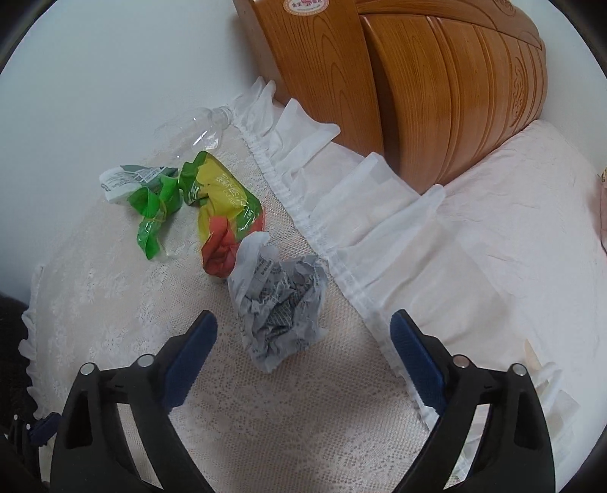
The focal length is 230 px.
**how far is it the spot at pixel x=336, y=323 to the spot at pixel x=184, y=254
I need it in m.**
roughly 0.145 m

**For this image, determine the depth of the spot at pixel x=428, y=328. I need it in m.**
roughly 0.118 m

**Camera-to-spot at pixel x=410, y=134 range, in m?**
roughly 0.312 m

**Measure the straight-line distance from the spot at pixel x=428, y=328 to the spot at pixel x=410, y=134. I need it in m.**
roughly 0.317 m

**Is the spot at pixel x=336, y=323 in excess of 0.07 m from the lens? (Y/N)**
Y

**How far off is the spot at pixel x=247, y=289 from whoever took this picture, in m?**
roughly 0.105 m

